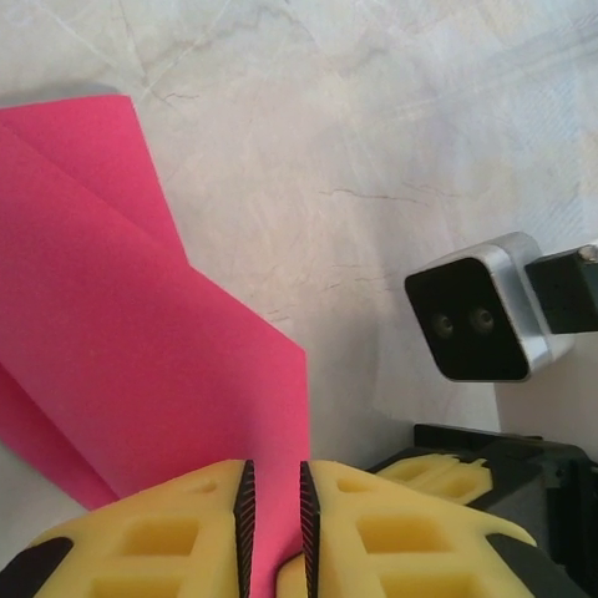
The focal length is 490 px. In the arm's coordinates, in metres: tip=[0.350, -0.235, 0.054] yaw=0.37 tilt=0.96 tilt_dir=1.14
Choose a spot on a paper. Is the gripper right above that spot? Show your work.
Paper: at (162, 379)
Going straight down, the gripper lands at: (170, 464)
Offset right in the image ≈ -0.011 m
Offset up in the image ≈ 0.020 m
Image right, in the arm's axes = (cos(yaw), sin(yaw)) = (cos(0.37), sin(0.37)) = (0.932, 0.362)
Image up, in the arm's axes = (-sin(yaw), cos(yaw)) = (-0.362, 0.932)
Move = offset right × image right + offset up × image up = -0.011 × (0.932, 0.362) + 0.020 × (-0.362, 0.932) = (-0.017, 0.015) m
Goal = tip + move = (0.350, -0.235) + (-0.017, 0.015) = (0.333, -0.220) m
Length of the move = √((-0.017)² + 0.015²) = 0.023 m
Lined up (within 0.02 m)? 0.023 ≥ 0.02, so no
